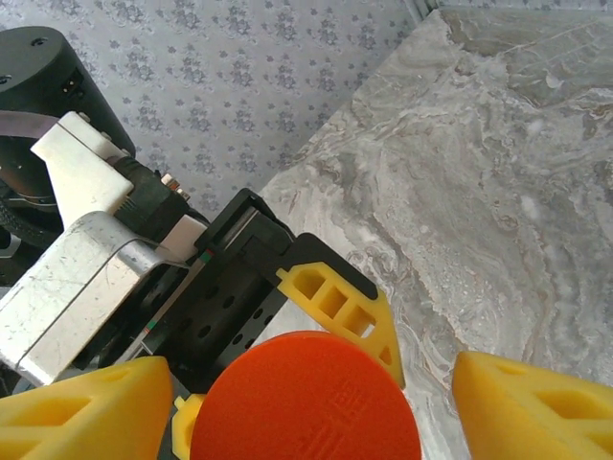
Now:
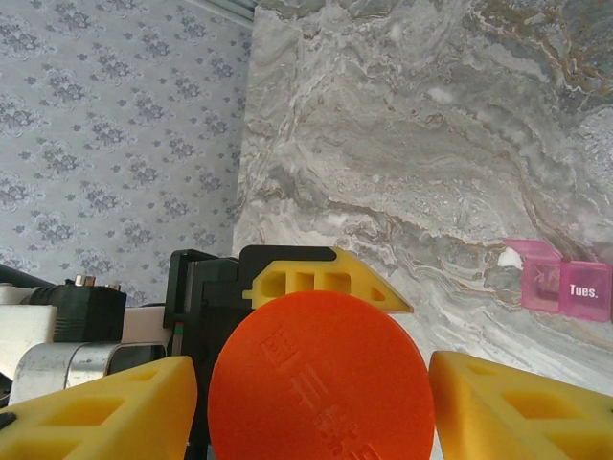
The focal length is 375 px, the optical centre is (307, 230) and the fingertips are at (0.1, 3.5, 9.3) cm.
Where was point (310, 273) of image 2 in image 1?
[345, 295]
